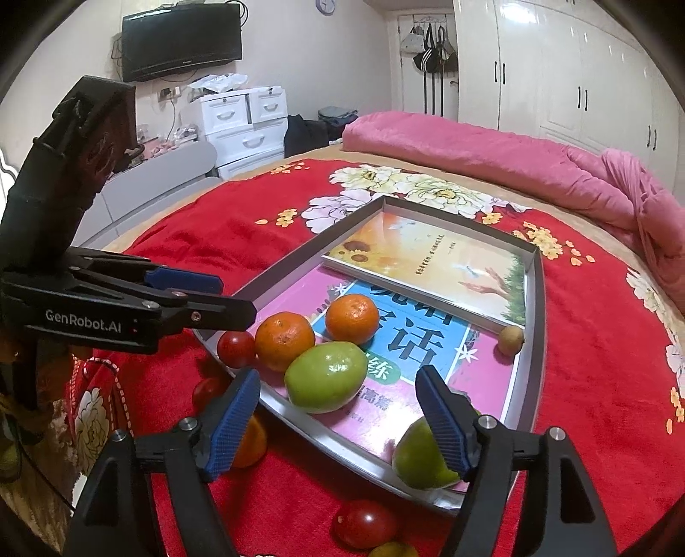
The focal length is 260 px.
> Could you tell me the width of the green fruit at (326, 375)?
2.0 in.
> Roughly how far is the green fruit at (326, 375) from the red tomato at (236, 352) in the actual scene?
2.6 in.
> Which sits further from the lens, the green fruit at (326, 375) or the small yellow fruit at (510, 341)?
The small yellow fruit.
> What's the camera's distance to the red tomato at (236, 352)?
6.5 in.
